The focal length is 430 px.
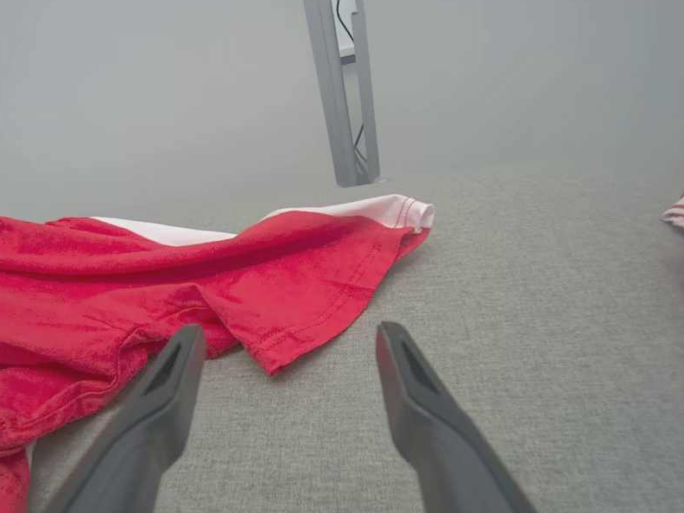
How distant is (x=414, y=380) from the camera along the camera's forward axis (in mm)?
87

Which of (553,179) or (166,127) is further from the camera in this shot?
(166,127)

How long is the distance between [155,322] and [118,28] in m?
0.54

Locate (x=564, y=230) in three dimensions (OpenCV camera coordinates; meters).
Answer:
(0.130, -0.015, 0.271)

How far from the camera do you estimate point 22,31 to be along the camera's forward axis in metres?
0.56

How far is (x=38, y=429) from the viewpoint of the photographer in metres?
0.17

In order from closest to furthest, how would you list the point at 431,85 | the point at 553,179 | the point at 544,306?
the point at 544,306 < the point at 553,179 < the point at 431,85

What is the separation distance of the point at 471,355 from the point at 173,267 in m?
0.17

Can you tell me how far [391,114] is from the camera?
644 millimetres

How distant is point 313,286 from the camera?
241 millimetres

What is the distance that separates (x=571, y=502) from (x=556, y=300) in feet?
0.33

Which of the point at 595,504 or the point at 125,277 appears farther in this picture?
the point at 125,277

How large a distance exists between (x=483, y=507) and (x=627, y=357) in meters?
0.15

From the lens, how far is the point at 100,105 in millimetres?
622

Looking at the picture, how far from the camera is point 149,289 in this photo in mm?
235

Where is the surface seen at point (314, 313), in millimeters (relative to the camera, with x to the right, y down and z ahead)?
(-14, 30, 225)

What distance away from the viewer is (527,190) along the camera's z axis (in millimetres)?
325

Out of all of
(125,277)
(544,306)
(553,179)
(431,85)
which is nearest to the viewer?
(544,306)

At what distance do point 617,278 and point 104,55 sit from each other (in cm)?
67.1

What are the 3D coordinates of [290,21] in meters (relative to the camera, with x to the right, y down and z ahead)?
(-0.069, -0.316, 0.569)

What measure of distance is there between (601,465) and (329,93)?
0.57 metres

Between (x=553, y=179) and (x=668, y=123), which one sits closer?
(x=553, y=179)

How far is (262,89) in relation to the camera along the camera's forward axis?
2.027ft
